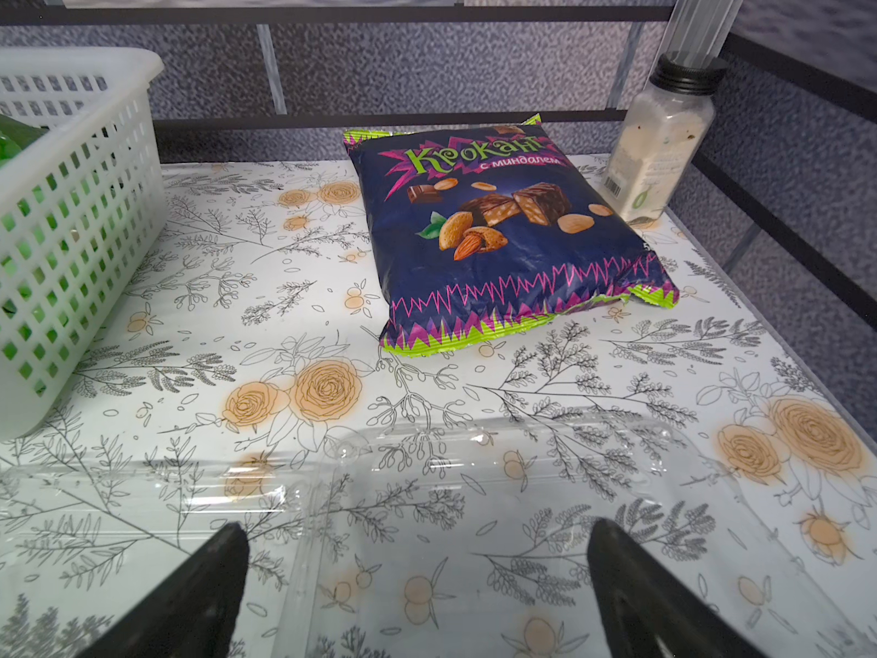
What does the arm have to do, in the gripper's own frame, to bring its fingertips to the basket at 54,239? left by 179 millimeters, up by 45 millimeters, forward by 117 millimeters
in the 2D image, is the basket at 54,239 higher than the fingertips yes
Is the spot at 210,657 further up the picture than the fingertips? no
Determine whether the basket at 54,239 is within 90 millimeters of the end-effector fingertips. no
